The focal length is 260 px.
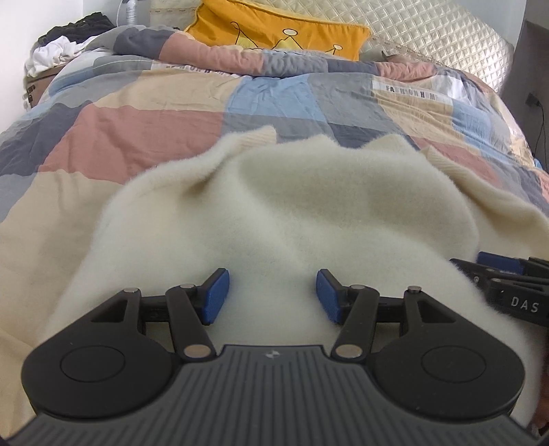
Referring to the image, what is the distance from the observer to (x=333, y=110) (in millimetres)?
442

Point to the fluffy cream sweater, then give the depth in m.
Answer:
[309,213], 0.188 m

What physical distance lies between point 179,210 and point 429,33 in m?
1.214

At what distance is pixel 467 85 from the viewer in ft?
2.087

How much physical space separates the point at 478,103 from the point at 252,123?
83.4 centimetres

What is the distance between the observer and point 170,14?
73.0 centimetres

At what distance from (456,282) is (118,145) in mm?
373

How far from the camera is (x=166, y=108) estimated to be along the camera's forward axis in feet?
1.189

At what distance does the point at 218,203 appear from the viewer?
184 millimetres

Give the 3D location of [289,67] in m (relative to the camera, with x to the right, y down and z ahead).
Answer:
(0.036, -0.349, 0.535)

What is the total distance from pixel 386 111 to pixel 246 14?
58.0cm

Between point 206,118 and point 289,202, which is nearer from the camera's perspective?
point 289,202

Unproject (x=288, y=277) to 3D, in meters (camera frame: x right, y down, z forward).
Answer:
(0.009, 0.035, 0.147)

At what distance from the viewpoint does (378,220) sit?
0.183m

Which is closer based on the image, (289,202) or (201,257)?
(201,257)

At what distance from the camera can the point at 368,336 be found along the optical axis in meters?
0.067

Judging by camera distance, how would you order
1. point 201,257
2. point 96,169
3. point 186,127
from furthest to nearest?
point 186,127 > point 96,169 > point 201,257

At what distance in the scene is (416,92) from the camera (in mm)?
535
